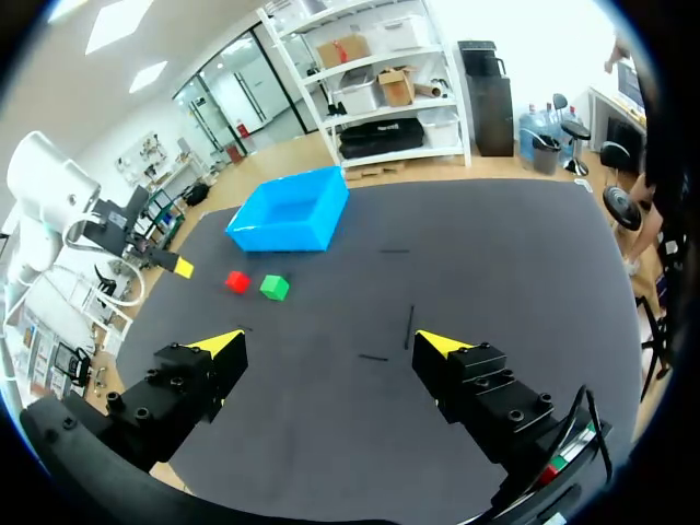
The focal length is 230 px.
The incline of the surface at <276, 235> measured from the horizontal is 89°.
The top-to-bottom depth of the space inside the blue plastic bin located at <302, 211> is 7.1 centimetres.
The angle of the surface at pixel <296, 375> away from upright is 90°.
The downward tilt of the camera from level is 47°.
